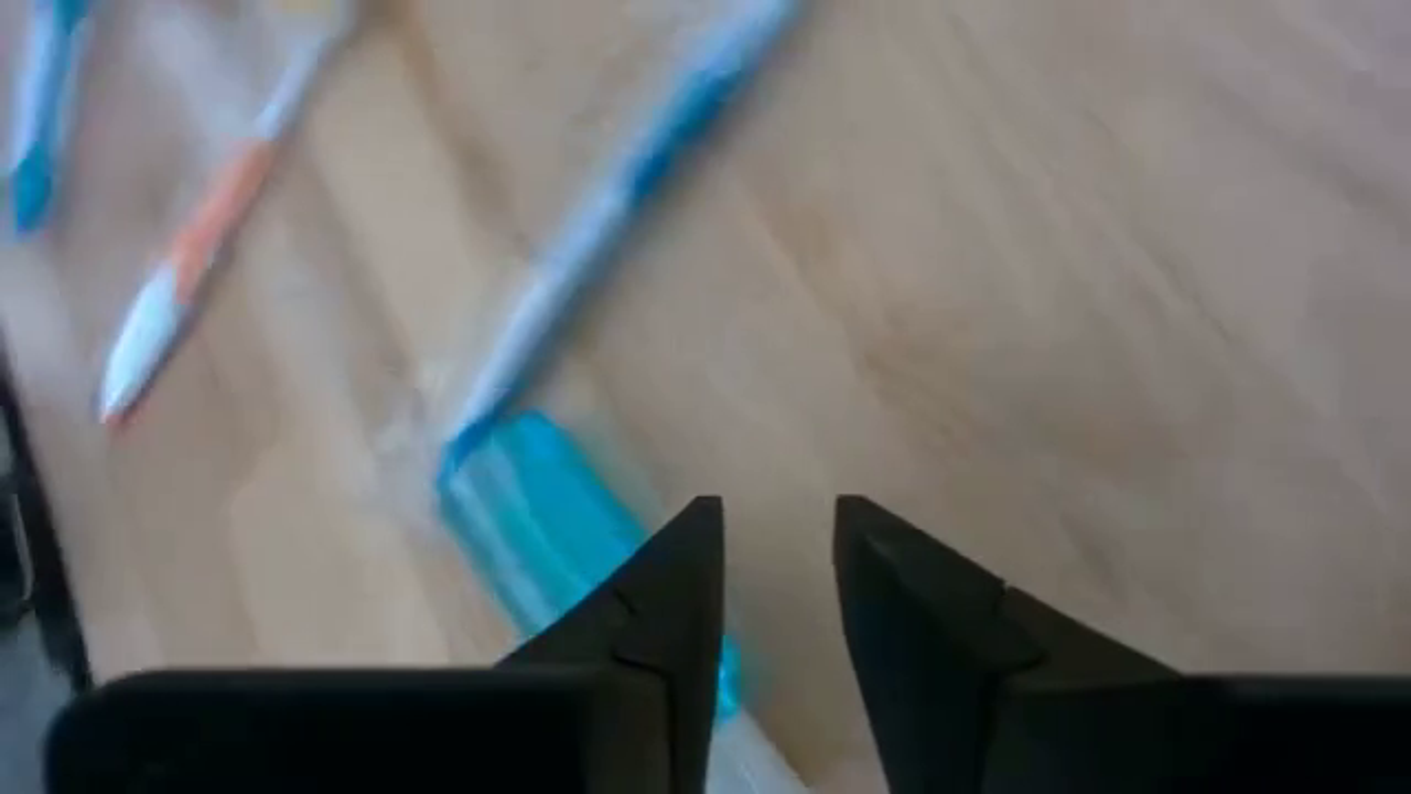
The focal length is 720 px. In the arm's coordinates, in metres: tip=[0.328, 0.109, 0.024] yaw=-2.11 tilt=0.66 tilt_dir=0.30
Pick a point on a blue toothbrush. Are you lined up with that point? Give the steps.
Blue toothbrush: at (47, 98)
Spot straight below the gripper: (829, 510)
Error right in the image ≈ -0.291 m
Error up in the image ≈ 0.139 m
Image right, in the arm's axes = (cos(yaw), sin(yaw)) = (cos(-2.11), sin(-2.11)) = (-0.513, -0.858)
Image up, in the arm's axes = (-sin(yaw), cos(yaw)) = (0.858, -0.513)
Move = error right × image right + error up × image up = -0.291 × (-0.513, -0.858) + 0.139 × (0.858, -0.513) = (0.269, 0.178) m
Goal = tip + move = (0.328, 0.109) + (0.269, 0.178) = (0.597, 0.287) m
Length of the move = √(0.269² + 0.178²) = 0.323 m
Lined up (within 0.02 m)? 0.323 ≥ 0.02, so no
